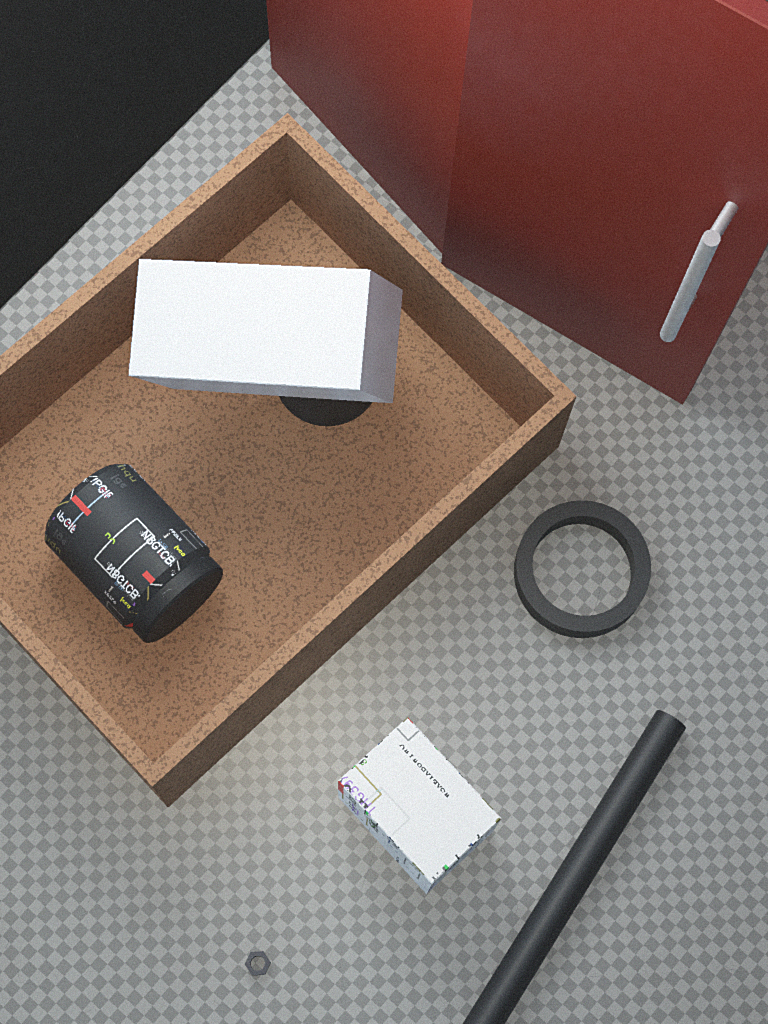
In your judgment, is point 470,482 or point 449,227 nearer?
point 470,482

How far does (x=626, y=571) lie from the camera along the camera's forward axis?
1.470m

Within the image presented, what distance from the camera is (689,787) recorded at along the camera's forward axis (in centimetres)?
142.8

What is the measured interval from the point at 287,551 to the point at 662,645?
0.946ft

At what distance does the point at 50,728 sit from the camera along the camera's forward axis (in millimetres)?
1431

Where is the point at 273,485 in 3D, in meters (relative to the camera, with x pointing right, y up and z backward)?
(-0.084, 0.020, -1.480)

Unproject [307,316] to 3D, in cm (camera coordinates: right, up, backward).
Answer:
(-5.1, 13.0, -129.9)

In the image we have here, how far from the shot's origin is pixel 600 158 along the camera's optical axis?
122.6 centimetres

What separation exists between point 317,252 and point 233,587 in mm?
276

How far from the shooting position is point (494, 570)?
1468mm

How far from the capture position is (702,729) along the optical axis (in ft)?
4.723

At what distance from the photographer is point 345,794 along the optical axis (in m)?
1.359

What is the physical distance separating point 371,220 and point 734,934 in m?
0.577

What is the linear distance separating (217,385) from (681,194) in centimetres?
34.8

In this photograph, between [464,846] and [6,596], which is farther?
[6,596]

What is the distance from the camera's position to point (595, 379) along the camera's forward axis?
59.44 inches

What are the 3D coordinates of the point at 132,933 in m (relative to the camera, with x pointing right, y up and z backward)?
(-0.179, -0.300, -1.393)

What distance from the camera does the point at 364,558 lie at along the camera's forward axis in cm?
146.6

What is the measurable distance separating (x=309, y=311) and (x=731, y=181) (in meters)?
0.298

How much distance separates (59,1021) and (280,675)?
11.56 inches

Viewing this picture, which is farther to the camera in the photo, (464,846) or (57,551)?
(57,551)
